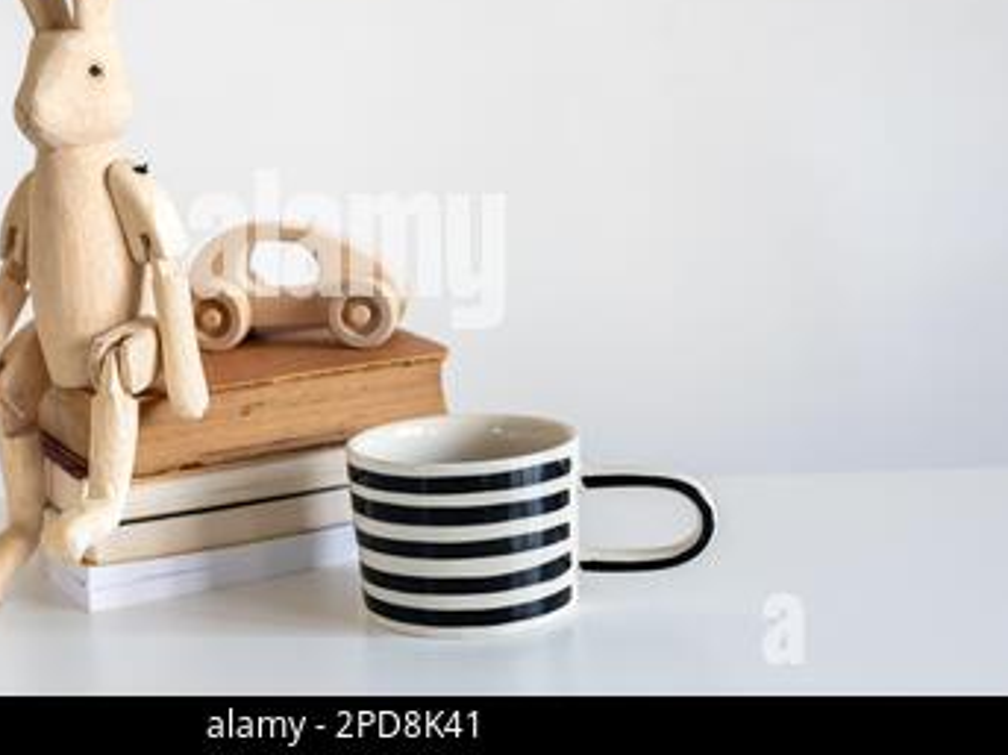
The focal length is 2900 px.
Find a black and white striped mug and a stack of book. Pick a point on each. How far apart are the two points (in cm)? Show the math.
Black and white striped mug: at (486, 521), depth ≈ 101.3 cm
Stack of book: at (242, 465), depth ≈ 108.6 cm
Offset across the image ≈ 8.9 cm
Depth offset = 108.6 − 101.3 = 7.3 cm
Straight-line distance = √(offset across the image² + depth offset²) = √(8.9² + 7.3²) = 11.5 cm
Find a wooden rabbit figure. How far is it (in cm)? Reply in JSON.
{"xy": [74, 259], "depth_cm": 105.2}
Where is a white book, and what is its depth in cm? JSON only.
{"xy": [201, 568], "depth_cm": 108.4}
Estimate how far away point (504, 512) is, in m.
1.014
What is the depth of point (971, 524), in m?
1.136
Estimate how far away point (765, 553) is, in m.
1.107
